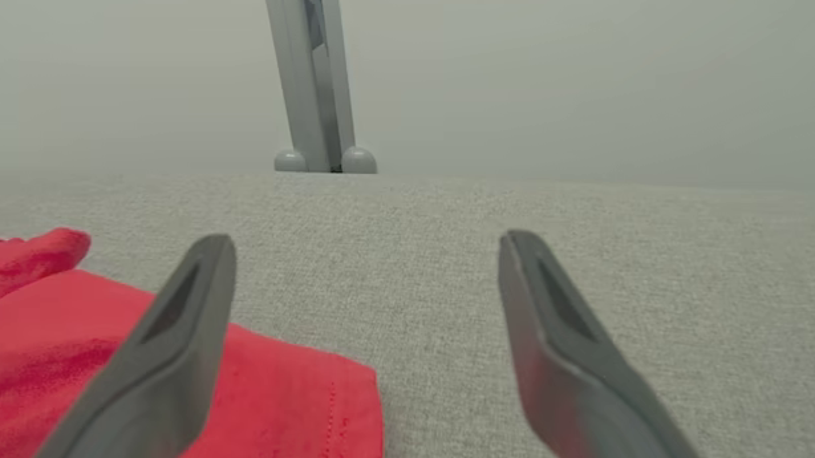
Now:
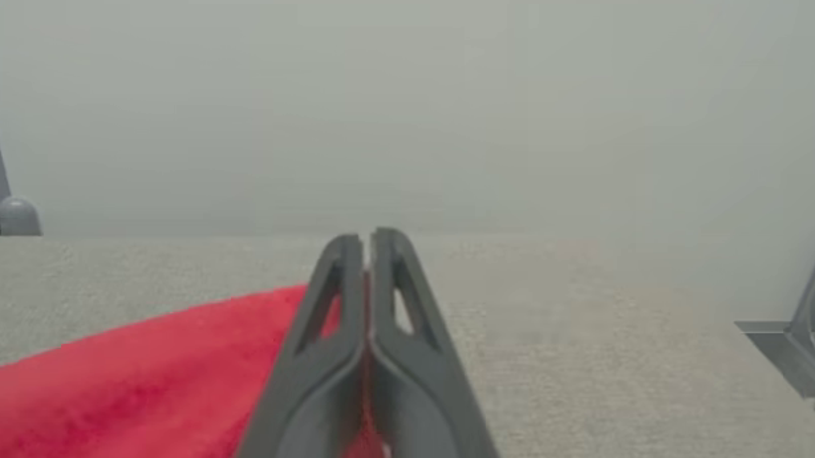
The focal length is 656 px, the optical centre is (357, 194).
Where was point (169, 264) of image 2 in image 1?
[612, 208]
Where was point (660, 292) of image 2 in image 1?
out of view
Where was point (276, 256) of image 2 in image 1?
[735, 206]
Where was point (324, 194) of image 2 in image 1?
[687, 151]
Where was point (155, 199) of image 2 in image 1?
[496, 153]
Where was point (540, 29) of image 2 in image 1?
out of view
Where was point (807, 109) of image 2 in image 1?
out of view
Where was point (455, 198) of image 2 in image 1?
out of view
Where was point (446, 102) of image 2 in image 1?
out of view
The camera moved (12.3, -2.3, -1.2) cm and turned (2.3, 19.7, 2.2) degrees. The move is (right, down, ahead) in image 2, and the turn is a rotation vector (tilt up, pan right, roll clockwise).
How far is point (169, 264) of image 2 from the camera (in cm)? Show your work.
Same point in image 1: (612, 208)
Lens distortion: small
Without the rotation = (612, 208) rotated by (-2.3, -19.7, -2.2) degrees = (376, 228)
Disparity in x = 376 - 169 = 207 px
Pixels from centre = 376 - 357 = 19 px
Depth = (focal length * move right - pixels from centre * move ahead) / disparity = (656 * 12.3 - 19 * (-1.2)) / 207 = (8068.8 - (-22.8)) / 207 = 8091.6 / 207 = 39.1 cm
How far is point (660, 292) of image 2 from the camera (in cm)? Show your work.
Same point in image 1: out of view, so can't triangulate
Estimated depth: about 39.8 cm
